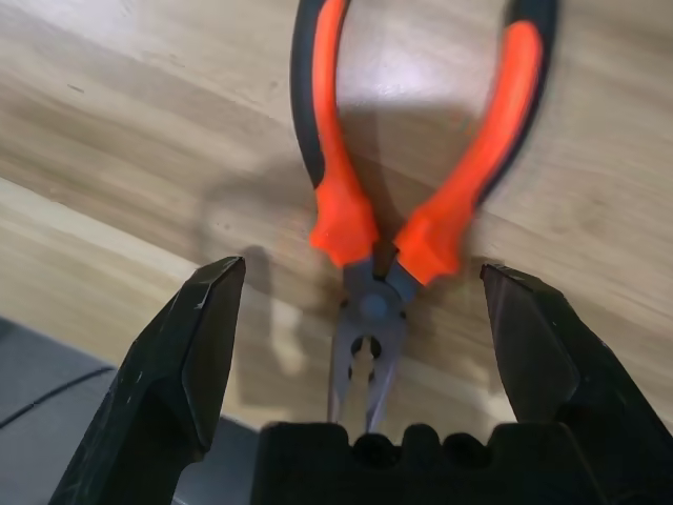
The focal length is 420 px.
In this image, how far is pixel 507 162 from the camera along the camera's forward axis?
127mm

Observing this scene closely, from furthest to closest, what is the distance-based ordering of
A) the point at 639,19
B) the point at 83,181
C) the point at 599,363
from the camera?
the point at 83,181 > the point at 639,19 > the point at 599,363

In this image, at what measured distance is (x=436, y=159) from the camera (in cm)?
13.6

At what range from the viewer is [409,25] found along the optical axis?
5.13 inches

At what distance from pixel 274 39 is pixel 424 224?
0.078m

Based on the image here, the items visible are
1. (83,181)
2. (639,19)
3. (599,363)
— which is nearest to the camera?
(599,363)

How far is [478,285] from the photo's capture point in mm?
142

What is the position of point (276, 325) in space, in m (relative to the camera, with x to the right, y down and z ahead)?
(-0.020, 0.027, 0.155)

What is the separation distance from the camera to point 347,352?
14.4cm

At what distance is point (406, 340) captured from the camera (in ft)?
0.488

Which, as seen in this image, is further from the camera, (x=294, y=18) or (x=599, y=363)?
(x=294, y=18)

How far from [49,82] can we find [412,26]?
0.430 feet

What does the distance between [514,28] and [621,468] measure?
113 millimetres

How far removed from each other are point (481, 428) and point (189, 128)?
0.150m

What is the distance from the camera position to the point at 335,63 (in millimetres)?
133

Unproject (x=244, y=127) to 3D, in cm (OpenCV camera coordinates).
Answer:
(-3.0, -4.3, 14.4)

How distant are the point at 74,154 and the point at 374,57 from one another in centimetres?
11.5

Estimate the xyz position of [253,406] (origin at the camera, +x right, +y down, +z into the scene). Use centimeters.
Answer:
(-3.0, 6.0, 16.2)

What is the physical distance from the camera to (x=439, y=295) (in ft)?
0.473

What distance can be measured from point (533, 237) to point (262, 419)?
0.393ft

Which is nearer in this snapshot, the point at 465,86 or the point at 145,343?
the point at 145,343

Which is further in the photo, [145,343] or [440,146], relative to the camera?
[440,146]

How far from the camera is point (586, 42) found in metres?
0.123
